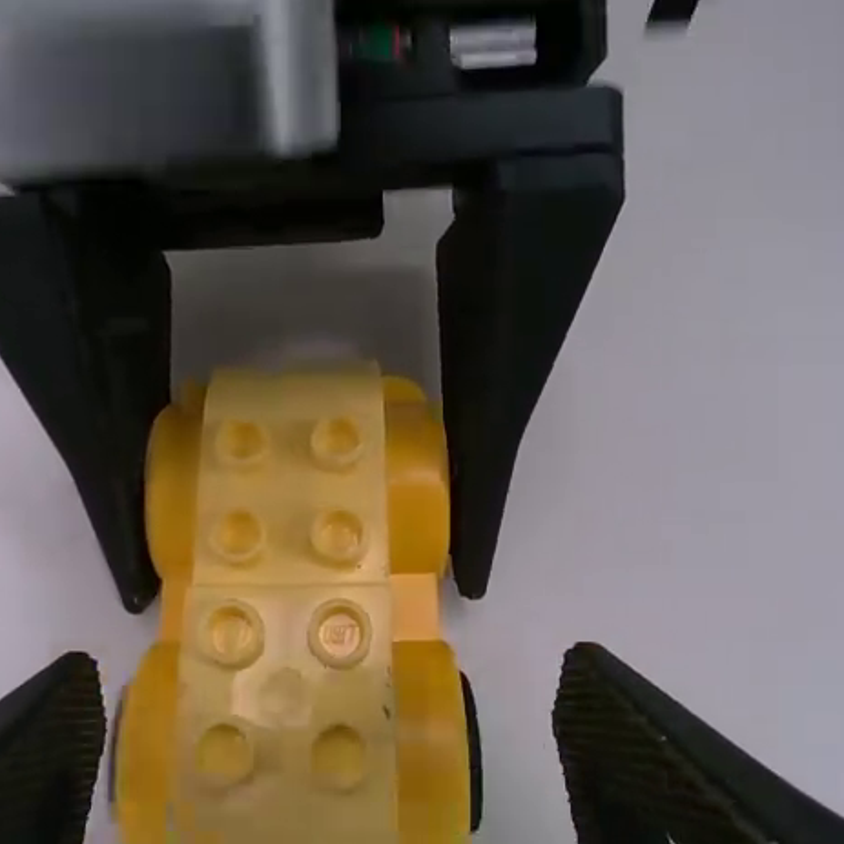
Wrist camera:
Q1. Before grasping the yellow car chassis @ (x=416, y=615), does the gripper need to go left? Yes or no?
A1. No

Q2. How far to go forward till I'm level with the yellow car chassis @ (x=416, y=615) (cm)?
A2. ~2.6 cm

